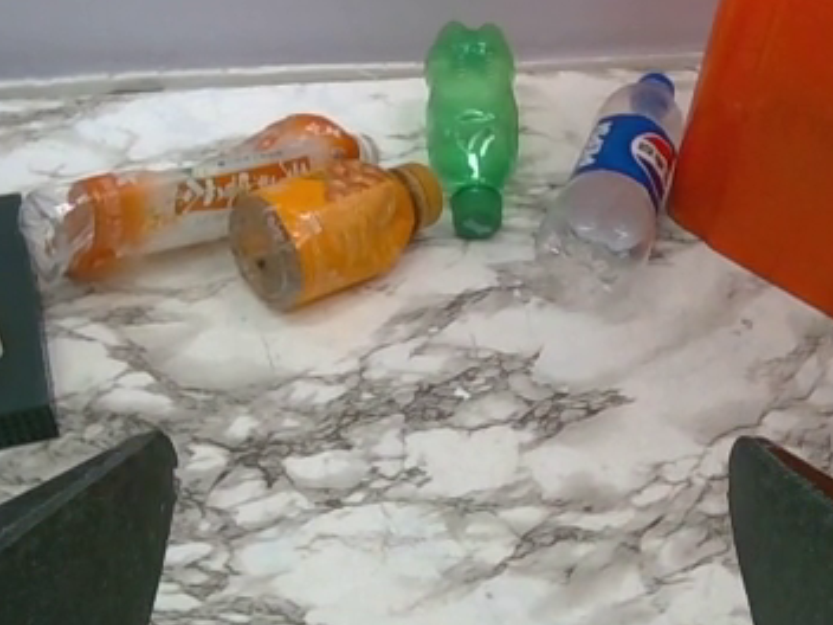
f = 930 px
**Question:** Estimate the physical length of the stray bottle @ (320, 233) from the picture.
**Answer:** 122 millimeters

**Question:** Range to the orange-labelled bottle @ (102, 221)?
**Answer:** 449 millimeters

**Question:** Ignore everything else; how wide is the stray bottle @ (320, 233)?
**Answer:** 62 millimeters

